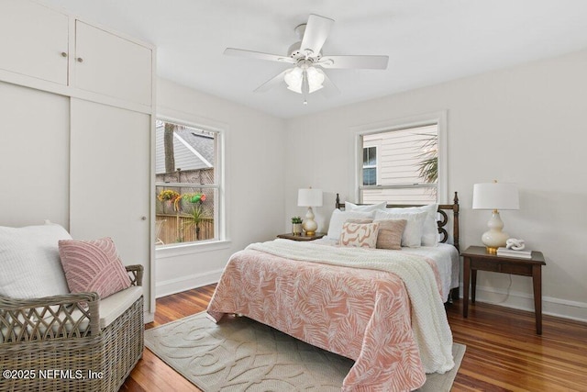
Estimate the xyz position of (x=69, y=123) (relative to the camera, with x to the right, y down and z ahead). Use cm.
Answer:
(-175, -57, 232)

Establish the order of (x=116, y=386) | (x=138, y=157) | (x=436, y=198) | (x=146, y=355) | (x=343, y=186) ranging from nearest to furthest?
(x=116, y=386) → (x=146, y=355) → (x=138, y=157) → (x=436, y=198) → (x=343, y=186)

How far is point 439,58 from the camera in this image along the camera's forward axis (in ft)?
9.78

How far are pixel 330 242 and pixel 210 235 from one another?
70.1 inches

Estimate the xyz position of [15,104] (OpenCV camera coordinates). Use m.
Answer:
(-1.95, -0.64, 2.08)

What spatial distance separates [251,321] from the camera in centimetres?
277

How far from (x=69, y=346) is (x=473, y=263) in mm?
3174

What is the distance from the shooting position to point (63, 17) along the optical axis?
224cm

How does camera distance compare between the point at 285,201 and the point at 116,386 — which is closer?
the point at 116,386

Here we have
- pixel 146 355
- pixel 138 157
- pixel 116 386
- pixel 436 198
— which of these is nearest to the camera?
pixel 116 386

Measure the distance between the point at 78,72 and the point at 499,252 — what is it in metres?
3.96

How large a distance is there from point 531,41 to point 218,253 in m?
4.14

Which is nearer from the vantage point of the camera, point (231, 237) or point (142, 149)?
point (142, 149)

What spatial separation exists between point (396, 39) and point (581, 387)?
9.21 feet

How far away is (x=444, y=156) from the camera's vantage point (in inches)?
141

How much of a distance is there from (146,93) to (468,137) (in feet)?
11.3

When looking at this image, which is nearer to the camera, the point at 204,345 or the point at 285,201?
the point at 204,345

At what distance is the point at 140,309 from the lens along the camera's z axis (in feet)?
7.06

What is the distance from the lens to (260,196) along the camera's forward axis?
4.77m

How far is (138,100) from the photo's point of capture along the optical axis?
8.88ft

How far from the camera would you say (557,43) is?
8.84 ft

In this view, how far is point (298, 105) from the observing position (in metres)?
4.45

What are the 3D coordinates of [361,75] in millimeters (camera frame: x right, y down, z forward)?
(781, -1373, 3393)
